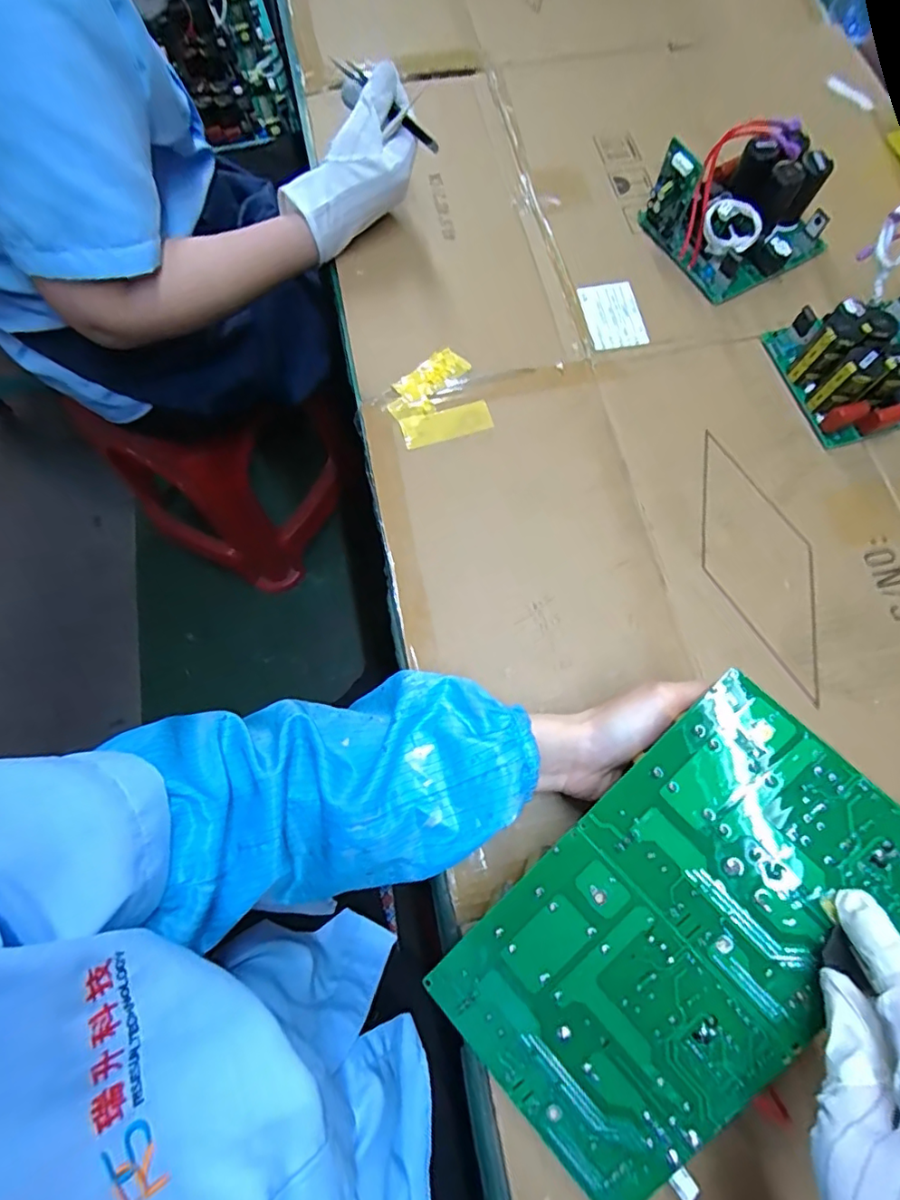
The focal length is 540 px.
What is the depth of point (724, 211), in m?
0.435
